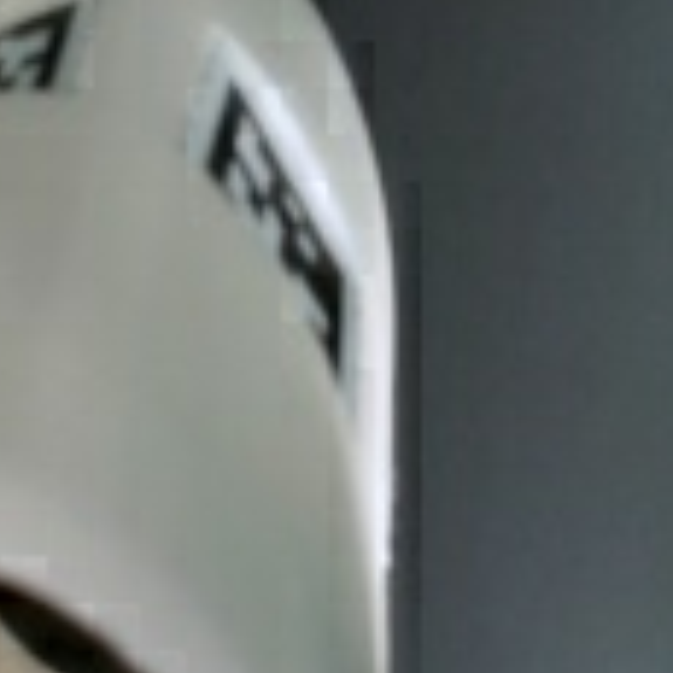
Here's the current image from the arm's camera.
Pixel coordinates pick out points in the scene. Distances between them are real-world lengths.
Distance of the spot at column 383, row 90 relative to the spot at column 564, row 2? roughly 0.031 metres
Which one is farther, camera-wise: the spot at column 377, row 219 or the spot at column 564, row 2? the spot at column 564, row 2
Along the viewing direction, how far away is the spot at column 605, row 377? roughly 0.167 metres
0.095 metres — is the spot at column 383, row 90 closer than that to the camera? no
How far off is the spot at column 506, row 324 from whoever took this picture? roughly 0.164 metres
Compute the depth of the spot at column 640, row 96 in camera coordinates. roughly 0.159 metres
